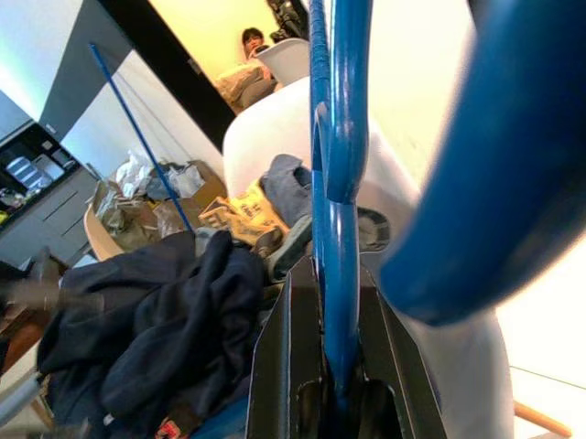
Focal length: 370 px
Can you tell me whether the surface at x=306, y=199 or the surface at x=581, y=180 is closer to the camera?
the surface at x=581, y=180

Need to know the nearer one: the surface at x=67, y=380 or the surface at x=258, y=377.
the surface at x=258, y=377

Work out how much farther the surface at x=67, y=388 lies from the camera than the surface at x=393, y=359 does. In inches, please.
about 10.5 in

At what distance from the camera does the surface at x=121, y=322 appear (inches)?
about 13.7 in

